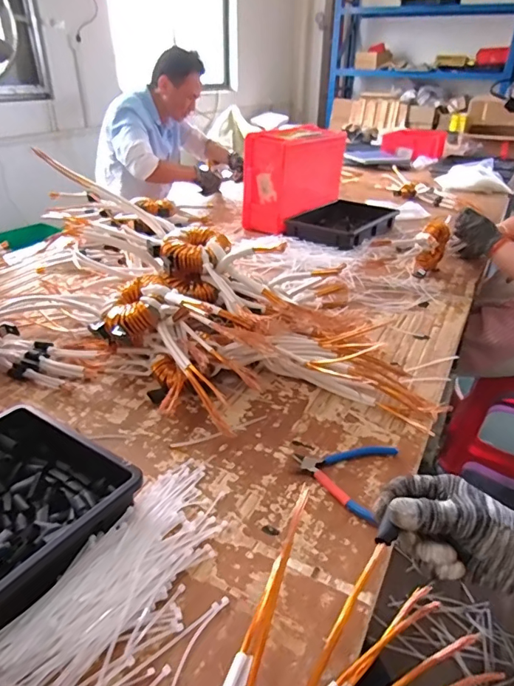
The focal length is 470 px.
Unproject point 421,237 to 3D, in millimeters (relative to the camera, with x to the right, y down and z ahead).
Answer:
(408, -261, 1160)

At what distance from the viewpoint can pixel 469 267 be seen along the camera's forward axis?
130.9 cm

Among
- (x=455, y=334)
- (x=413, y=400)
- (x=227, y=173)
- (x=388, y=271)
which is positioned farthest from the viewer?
(x=227, y=173)

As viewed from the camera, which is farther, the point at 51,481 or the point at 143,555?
the point at 51,481

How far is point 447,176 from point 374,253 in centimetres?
124.6

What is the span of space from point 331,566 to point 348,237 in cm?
106.5

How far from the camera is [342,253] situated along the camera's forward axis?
1.356 metres

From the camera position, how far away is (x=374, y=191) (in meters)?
2.092

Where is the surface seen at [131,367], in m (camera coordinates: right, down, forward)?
(-0.224, 0.044, 0.835)

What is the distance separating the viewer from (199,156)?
2007 mm

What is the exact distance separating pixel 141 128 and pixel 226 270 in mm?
1127

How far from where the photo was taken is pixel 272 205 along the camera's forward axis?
4.876ft

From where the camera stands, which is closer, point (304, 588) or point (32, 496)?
point (304, 588)

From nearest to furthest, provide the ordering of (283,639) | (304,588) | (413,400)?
(283,639) < (304,588) < (413,400)

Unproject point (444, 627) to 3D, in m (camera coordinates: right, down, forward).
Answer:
(0.412, 0.626, 1.028)

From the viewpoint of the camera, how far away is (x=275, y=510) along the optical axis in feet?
1.895

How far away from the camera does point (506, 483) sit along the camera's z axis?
1.472 meters

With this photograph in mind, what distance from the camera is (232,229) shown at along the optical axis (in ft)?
5.220

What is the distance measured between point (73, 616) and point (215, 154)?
1905mm

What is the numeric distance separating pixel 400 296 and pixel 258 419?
1.877 ft

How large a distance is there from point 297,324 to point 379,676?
58.3 cm

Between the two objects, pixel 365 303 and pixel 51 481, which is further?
pixel 365 303

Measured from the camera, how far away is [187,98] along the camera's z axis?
5.728ft
